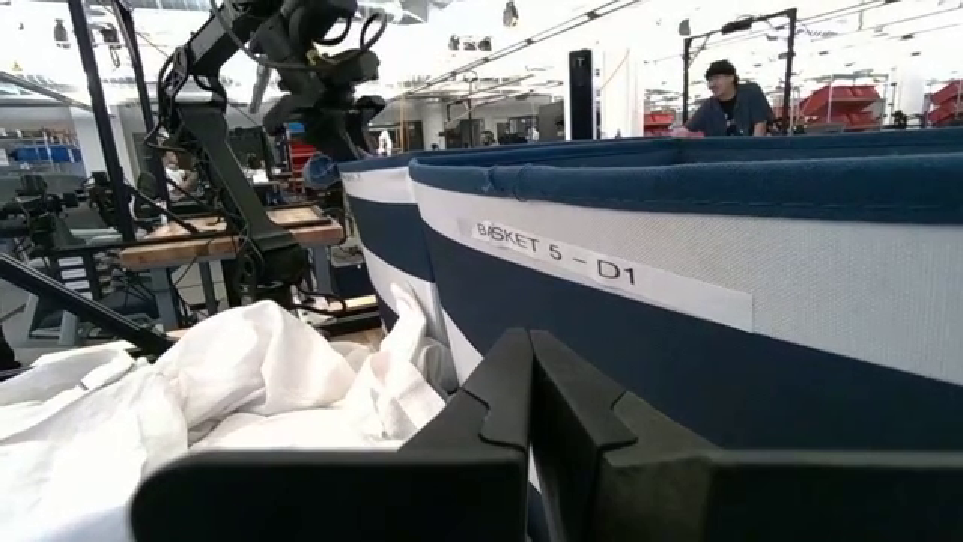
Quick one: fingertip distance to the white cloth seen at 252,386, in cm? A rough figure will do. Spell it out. thirty-seven centimetres
